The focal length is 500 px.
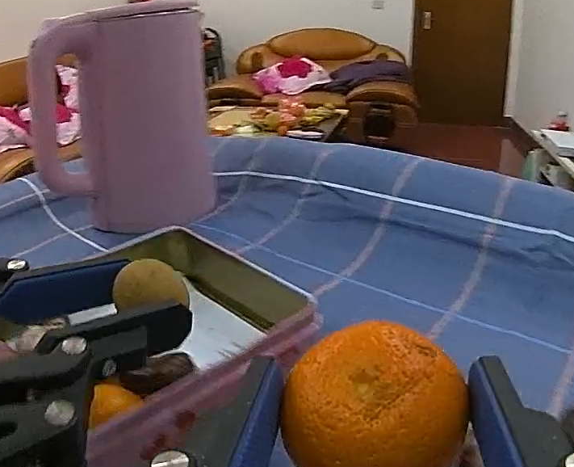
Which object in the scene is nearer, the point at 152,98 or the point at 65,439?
the point at 65,439

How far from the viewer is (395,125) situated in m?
3.271

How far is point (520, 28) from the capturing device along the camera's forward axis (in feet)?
12.390

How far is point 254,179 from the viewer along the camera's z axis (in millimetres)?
516

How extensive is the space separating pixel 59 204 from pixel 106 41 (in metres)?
0.204

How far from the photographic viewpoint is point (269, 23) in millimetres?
4153

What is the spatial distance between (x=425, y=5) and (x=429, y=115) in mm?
1018

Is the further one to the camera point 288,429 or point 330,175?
point 330,175

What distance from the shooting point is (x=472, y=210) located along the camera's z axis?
367 millimetres

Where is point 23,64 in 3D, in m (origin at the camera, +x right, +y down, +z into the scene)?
(-1.686, -1.033, 2.662)

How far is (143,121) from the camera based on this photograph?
435 millimetres

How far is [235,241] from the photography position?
0.435 meters

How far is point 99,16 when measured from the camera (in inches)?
15.28

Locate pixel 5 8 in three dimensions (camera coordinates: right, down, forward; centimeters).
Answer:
(-195.7, -147.1, 268.9)

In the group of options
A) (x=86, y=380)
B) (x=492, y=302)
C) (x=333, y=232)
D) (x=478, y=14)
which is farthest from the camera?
(x=478, y=14)

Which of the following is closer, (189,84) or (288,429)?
(288,429)

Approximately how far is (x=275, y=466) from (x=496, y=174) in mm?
292

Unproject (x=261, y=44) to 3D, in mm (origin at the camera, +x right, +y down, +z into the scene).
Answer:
(-273, -1687, 4225)

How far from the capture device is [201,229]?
470mm

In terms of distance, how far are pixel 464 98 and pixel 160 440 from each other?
4472 mm

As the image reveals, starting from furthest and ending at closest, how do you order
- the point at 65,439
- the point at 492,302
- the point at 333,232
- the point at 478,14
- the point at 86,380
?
1. the point at 478,14
2. the point at 333,232
3. the point at 492,302
4. the point at 86,380
5. the point at 65,439

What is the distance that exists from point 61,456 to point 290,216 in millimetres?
373

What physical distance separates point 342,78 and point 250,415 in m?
3.586
